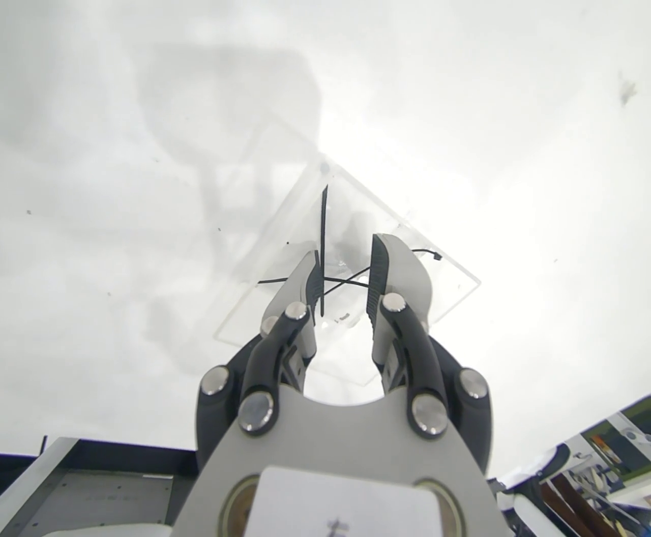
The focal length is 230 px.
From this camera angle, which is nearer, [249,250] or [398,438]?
[398,438]

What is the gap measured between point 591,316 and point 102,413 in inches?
16.70

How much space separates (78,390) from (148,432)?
6.7 centimetres

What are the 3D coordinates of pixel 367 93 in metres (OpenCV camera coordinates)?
(0.010, -0.070, 0.101)

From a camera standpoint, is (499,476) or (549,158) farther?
(499,476)

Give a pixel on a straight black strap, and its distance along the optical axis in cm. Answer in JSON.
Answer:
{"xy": [323, 229], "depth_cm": 12.6}

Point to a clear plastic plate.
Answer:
(437, 286)

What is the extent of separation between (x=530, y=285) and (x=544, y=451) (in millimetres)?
424

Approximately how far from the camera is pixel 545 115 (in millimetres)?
119

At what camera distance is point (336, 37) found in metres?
0.090

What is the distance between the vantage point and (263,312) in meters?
0.148

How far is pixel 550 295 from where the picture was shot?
0.634ft

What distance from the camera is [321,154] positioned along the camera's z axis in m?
0.109

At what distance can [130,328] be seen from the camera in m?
0.135

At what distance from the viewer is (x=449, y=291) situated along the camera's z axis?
170mm

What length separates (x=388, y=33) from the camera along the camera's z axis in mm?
93

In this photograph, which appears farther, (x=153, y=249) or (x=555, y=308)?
(x=555, y=308)

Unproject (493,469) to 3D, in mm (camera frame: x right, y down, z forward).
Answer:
(256, 376, 390)

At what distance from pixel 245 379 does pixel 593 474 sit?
12.126ft
